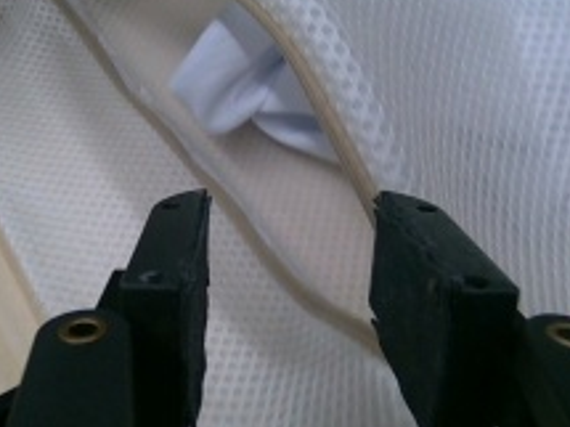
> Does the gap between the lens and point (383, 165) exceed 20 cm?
no
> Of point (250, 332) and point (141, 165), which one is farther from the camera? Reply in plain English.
Point (141, 165) is the farther one.
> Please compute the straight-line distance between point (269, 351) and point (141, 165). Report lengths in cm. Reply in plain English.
I'd say 8.7 cm.
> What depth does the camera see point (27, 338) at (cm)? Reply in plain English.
Around 17.8 cm.
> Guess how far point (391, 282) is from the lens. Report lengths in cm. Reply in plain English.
Looks like 9.4 cm.
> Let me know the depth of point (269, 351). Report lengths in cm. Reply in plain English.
18.0 cm, roughly.
